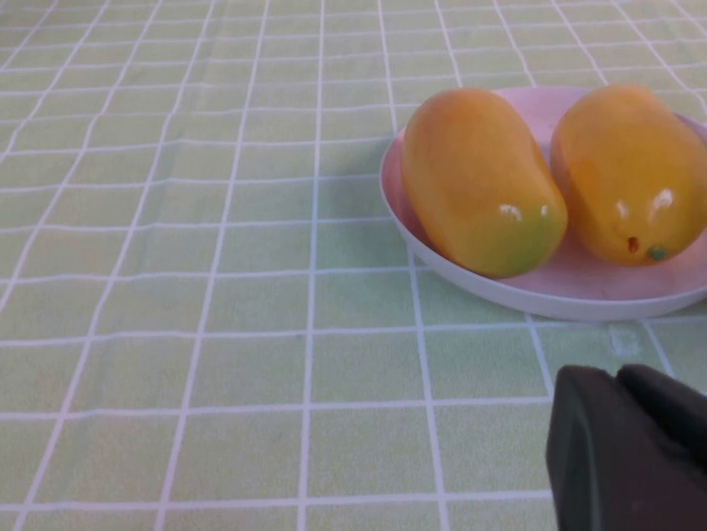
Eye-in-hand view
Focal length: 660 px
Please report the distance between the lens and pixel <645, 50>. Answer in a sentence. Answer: The camera sees pixel <645, 50> at a depth of 48.0cm.
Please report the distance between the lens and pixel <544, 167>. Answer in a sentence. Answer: The camera sees pixel <544, 167> at a depth of 28.4cm.
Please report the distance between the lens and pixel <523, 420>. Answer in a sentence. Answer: The camera sees pixel <523, 420> at a depth of 25.2cm.
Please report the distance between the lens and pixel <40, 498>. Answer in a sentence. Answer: The camera sees pixel <40, 498> at a depth of 24.0cm.
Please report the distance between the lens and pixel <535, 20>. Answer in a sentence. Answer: The camera sees pixel <535, 20> at a depth of 52.9cm.
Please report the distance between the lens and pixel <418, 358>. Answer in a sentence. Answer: The camera sees pixel <418, 358> at a depth of 27.7cm.
